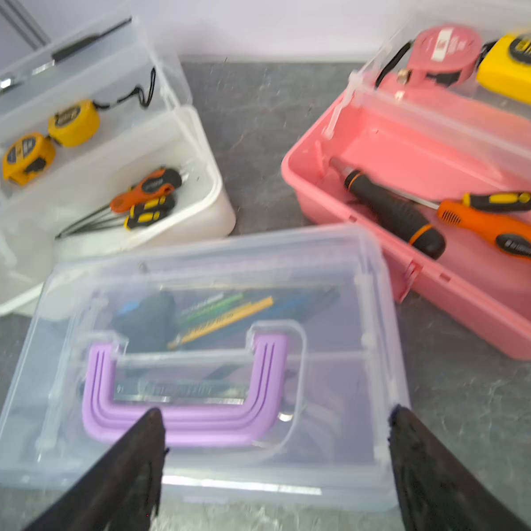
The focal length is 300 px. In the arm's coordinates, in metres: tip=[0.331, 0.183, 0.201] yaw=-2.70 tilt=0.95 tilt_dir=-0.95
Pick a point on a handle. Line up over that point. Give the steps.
Handle: at (521, 240)
Where the gripper would land: (325, 424)
Error right in the image ~ 0.179 m
Error up in the image ~ 0.132 m
Image right, in the arm's axes = (cos(yaw), sin(yaw)) = (cos(-2.70), sin(-2.70)) = (-0.904, -0.427)
Image up, in the arm's axes = (-sin(yaw), cos(yaw)) = (0.427, -0.904)
Move = error right * image right + error up * image up = 0.179 * (-0.904, -0.427) + 0.132 * (0.427, -0.904) = (-0.105, -0.196) m
Target = tip + move = (0.331, 0.183) + (-0.105, -0.196) = (0.226, -0.013) m
Length of the move = sqrt((-0.105)**2 + (-0.196)**2) = 0.222 m
Lined up before the move (within 0.02 m)? 0.222 >= 0.02, so no
